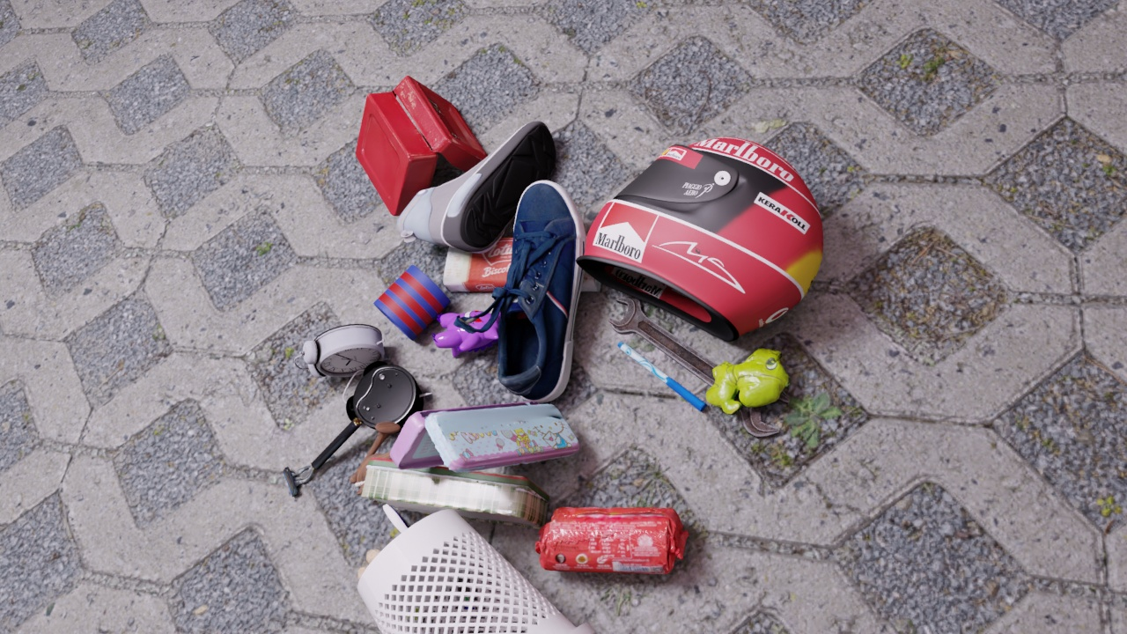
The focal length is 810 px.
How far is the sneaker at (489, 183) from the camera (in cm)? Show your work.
Edge pixels: (402, 236), (554, 140)
Physical size across the view ≈ 26.0 cm
Size in pixels = √((554 - 402)² + (236 - 140)²) = 180 px
Depth = focal length · physical size / size in pixels = 810 · 26.0 / 180 = 117.0 cm
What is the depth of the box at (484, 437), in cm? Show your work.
Edge pixels: (390, 452), (575, 434)
Physical size across the view ≈ 21.3 cm
Size in pixels = √((575 - 390)² + (452 - 434)²) = 186 px
Depth = focal length · physical size / size in pixels = 810 · 21.3 / 186 = 92.8 cm
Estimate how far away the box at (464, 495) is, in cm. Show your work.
Edge pixels: (364, 479), (549, 508)
Physical size across the view ≈ 22.4 cm
Size in pixels = √((549 - 364)² + (508 - 479)²) = 187 px
Depth = focal length · physical size / size in pixels = 810 · 22.4 / 187 = 97.0 cm
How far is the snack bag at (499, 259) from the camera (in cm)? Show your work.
Edge pixels: (442, 283), (597, 282)
Physical size across the view ≈ 21.6 cm
Size in pixels = √((597 - 442)² + (283 - 282)²) = 155 px
Depth = focal length · physical size / size in pixels = 810 · 21.6 / 155 = 112.9 cm
